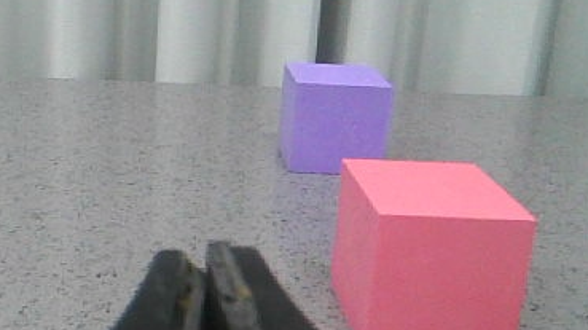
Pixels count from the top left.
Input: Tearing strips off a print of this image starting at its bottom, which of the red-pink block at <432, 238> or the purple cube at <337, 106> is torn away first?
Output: the red-pink block
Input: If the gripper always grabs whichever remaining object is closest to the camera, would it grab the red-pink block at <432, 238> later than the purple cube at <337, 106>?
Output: no
